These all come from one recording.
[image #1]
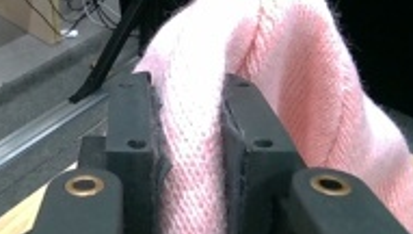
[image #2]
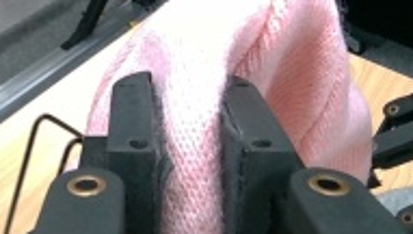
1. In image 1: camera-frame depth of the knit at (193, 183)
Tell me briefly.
About 0.3ft.
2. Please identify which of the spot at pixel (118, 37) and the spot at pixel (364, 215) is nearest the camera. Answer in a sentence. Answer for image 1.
The spot at pixel (364, 215) is nearer.
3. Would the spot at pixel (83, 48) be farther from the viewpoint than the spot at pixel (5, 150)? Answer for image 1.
yes
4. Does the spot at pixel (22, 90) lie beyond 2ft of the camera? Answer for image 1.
yes
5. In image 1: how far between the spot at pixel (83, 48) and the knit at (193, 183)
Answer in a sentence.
They're about 5.5ft apart.
